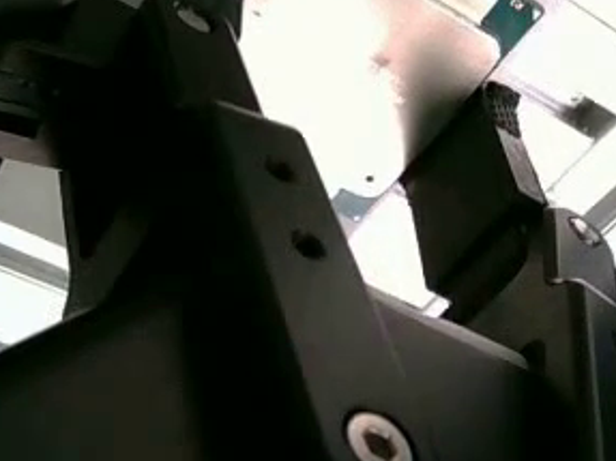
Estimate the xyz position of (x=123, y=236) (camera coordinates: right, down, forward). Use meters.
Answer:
(-0.023, 0.001, 0.105)

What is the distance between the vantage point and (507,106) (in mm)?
160

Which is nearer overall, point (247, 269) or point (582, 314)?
point (247, 269)

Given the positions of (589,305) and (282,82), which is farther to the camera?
(282,82)

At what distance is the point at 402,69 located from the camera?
0.509 ft

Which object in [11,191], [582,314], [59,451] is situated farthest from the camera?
[11,191]

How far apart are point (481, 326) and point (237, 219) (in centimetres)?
5.9

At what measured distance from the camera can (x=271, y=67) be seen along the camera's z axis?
15.1 cm

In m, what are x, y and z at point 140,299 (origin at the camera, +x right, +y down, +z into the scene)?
(-0.016, 0.007, 0.081)

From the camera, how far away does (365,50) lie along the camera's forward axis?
152 millimetres

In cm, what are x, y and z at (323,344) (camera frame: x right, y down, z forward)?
(0.1, 1.0, 7.4)

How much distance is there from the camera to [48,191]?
216mm

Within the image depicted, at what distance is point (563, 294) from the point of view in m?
0.112

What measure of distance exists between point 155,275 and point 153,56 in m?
0.033

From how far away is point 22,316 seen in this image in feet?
0.828

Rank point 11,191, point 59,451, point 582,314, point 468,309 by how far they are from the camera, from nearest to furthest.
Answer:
point 59,451
point 582,314
point 468,309
point 11,191

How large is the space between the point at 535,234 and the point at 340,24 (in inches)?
1.93

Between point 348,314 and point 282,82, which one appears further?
point 282,82

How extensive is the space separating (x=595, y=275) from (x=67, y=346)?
0.266 feet

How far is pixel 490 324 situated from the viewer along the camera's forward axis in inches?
5.00

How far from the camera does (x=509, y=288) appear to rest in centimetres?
12.9

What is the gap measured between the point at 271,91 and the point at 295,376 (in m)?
0.092

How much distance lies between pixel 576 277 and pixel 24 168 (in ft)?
0.468
